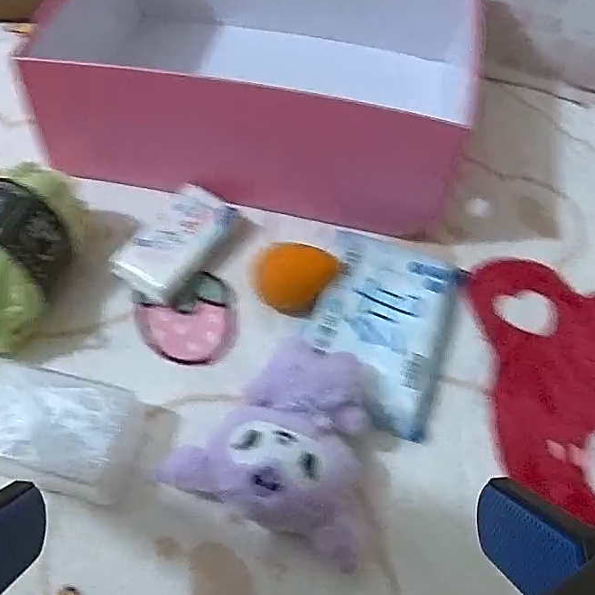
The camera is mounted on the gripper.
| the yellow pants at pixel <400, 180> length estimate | yellow pants not visible |
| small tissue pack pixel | <176, 247> |
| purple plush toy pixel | <271, 458> |
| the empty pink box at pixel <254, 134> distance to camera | 39.2 cm |
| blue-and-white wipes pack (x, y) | <384, 322> |
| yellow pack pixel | not in the image |
